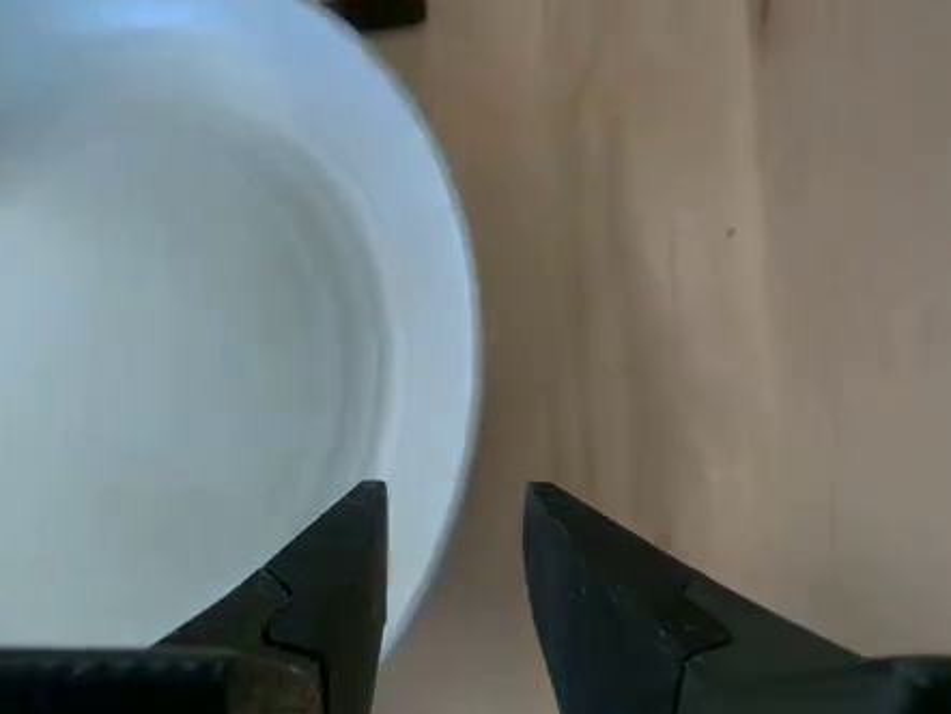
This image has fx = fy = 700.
(1) Determine the lateral and vertical displacement of the end effector required to align it with the white plate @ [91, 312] in the gripper's own frame.
[A] left 8.8 centimetres; up 1.5 centimetres
[B] right 8.8 centimetres; up 1.5 centimetres
Solution: A
(2) gripper pushed 4 centimetres where it points... still short of the white plate?
[A] No
[B] Yes
Solution: B
